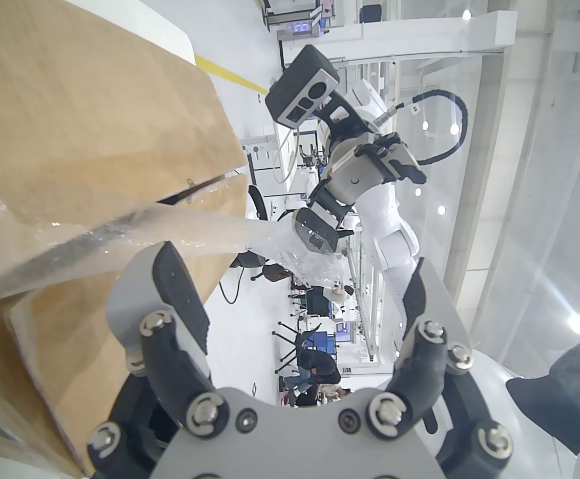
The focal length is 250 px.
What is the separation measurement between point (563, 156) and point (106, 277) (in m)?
5.25

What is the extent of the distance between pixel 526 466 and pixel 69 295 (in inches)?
22.09

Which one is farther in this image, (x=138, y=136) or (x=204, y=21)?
(x=204, y=21)

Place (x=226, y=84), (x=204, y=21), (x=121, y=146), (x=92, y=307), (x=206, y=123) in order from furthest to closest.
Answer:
(x=226, y=84)
(x=204, y=21)
(x=206, y=123)
(x=121, y=146)
(x=92, y=307)

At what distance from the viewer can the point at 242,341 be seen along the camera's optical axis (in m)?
2.64

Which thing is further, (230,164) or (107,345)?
(230,164)

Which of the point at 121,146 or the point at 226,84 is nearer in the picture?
the point at 121,146

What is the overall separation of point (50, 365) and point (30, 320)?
2.3 centimetres

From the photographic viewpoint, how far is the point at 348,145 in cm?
27.4

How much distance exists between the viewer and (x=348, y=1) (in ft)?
15.59

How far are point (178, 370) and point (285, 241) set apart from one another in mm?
178

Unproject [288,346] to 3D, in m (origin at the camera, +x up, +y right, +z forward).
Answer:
(-1.896, -0.029, 4.264)

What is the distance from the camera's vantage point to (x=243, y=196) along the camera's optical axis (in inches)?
14.48

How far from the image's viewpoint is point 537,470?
0.28 metres

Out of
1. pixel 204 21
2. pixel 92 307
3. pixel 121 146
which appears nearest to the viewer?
pixel 92 307

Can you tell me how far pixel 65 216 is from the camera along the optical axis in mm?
99

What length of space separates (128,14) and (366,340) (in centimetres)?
645.5

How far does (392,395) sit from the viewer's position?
0.06 m

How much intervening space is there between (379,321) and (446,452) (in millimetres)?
6338

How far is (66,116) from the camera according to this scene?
11.2cm

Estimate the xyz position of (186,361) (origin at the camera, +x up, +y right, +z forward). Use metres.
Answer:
(-0.035, -0.030, 0.069)

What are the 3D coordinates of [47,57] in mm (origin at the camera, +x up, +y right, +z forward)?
(85, -114, 109)

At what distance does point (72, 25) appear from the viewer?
0.13 meters
